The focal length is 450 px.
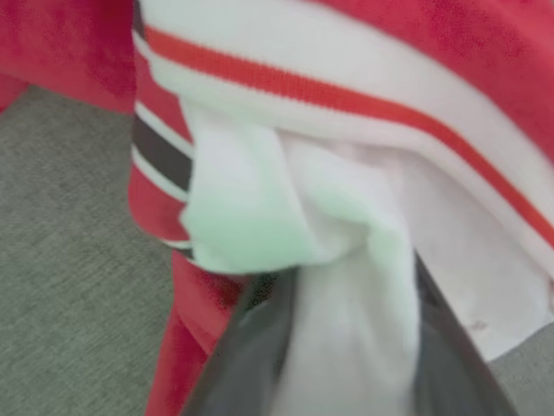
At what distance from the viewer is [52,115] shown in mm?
123

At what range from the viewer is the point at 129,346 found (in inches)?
5.30

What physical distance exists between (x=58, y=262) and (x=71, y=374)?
0.104ft

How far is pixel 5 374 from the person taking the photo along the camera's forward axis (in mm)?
130

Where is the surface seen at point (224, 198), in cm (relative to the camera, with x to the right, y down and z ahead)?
(-0.9, -0.2, 7.7)

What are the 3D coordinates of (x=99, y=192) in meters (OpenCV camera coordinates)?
(-0.047, -0.004, 0.127)

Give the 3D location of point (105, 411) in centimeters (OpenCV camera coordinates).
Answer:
(-4.8, 5.7, 13.7)

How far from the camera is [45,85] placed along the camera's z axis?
114mm

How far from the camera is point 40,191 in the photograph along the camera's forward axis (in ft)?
0.41

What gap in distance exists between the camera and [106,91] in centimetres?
11.4

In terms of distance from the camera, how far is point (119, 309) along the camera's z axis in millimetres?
133

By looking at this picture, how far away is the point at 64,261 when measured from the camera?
12.8 cm

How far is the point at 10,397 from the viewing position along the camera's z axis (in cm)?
13.1
